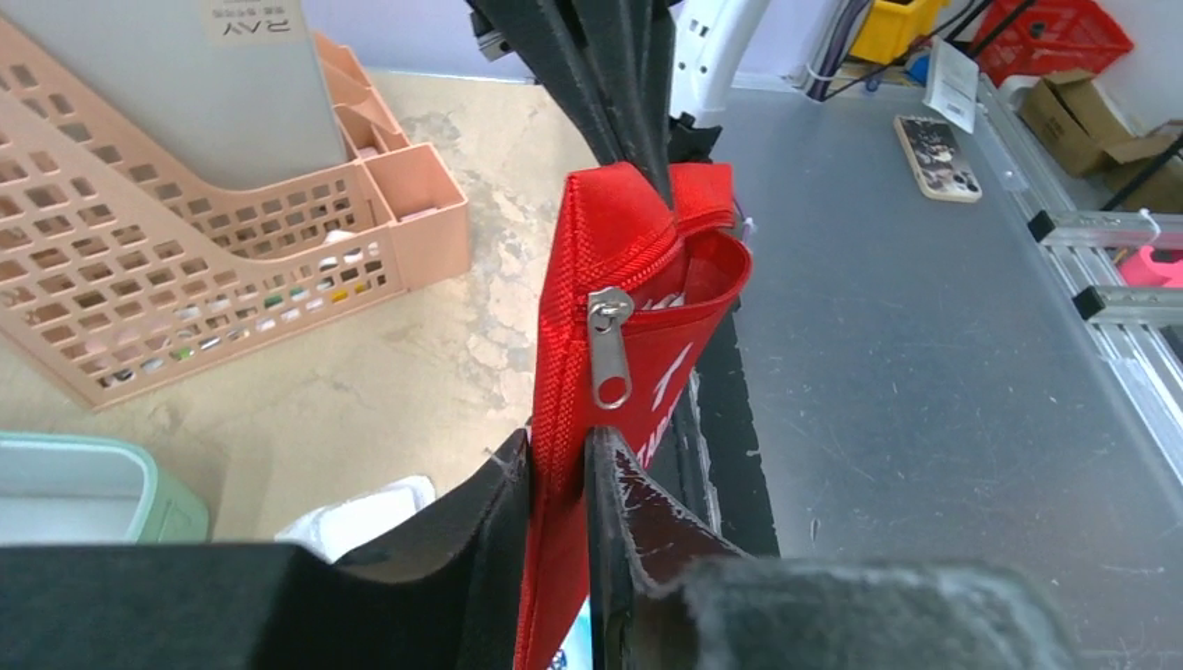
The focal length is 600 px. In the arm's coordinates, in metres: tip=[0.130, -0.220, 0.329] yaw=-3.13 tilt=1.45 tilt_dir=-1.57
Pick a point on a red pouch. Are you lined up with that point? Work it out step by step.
Red pouch: at (642, 257)
Going straight down, the gripper lands at: (568, 442)
Error right in the picture ≈ 0.013 m
Error up in the picture ≈ 0.026 m
Picture right, in the arm's axes = (cos(yaw), sin(yaw)) = (cos(-3.13), sin(-3.13)) = (-1.000, -0.012)
Picture up, in the arm's axes = (-sin(yaw), cos(yaw)) = (0.012, -1.000)
Move = error right × picture right + error up × picture up = 0.013 × (-1.000, -0.012) + 0.026 × (0.012, -1.000) = (-0.013, -0.026) m
Goal = tip + move = (0.130, -0.220) + (-0.013, -0.026) = (0.117, -0.246) m
Length of the move = √((-0.013)² + (-0.026)²) = 0.029 m
Lined up (within 0.02 m)? 0.029 ≥ 0.02, so no
